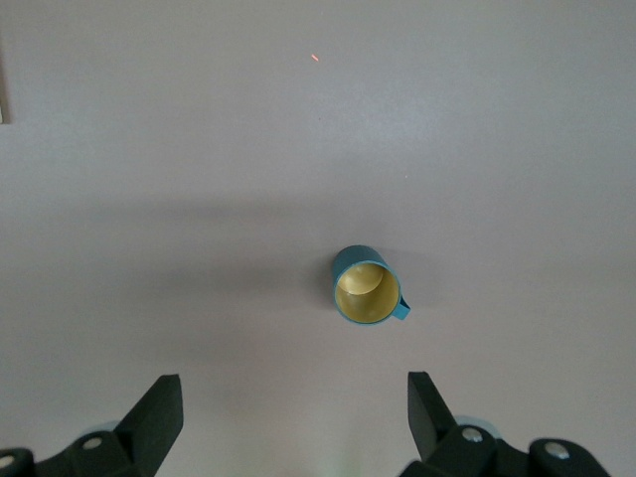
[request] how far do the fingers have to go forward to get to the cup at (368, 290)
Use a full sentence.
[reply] Counting only the direction the gripper points, the cup at (368, 290) is ahead of the jaw tips by 15.1 in.
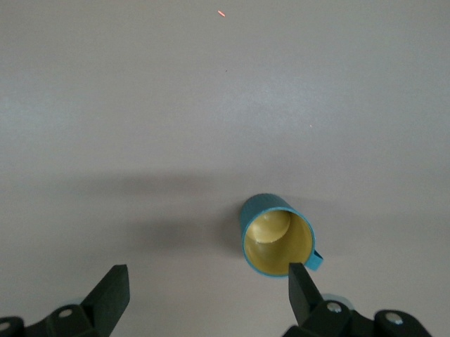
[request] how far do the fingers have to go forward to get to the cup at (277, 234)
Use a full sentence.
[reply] Counting only the direction the gripper points, the cup at (277, 234) is ahead of the jaw tips by 8.5 in.
